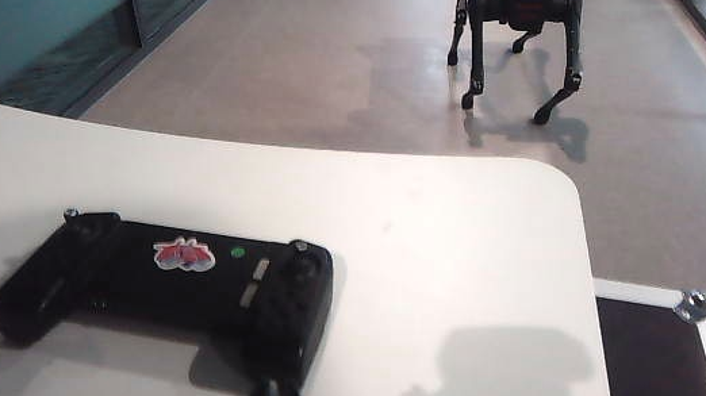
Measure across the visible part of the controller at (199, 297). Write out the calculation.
Real span ~ 21.7 cm
Edge pixels: (16, 270), (325, 317)
Apparent span = sqrt((325 - 16)**2 + (317 - 270)**2) = 313 px
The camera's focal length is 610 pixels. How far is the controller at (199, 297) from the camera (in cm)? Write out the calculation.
Depth = focal length * real span / apparent span = 610 * 21.7 / 313 = 42.3 cm
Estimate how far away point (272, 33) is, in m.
2.66
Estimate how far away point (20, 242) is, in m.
0.51
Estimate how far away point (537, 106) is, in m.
2.08
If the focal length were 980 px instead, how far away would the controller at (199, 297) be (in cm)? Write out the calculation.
Depth = focal length * real span / apparent span = 980 * 21.7 / 313 = 67.9 cm
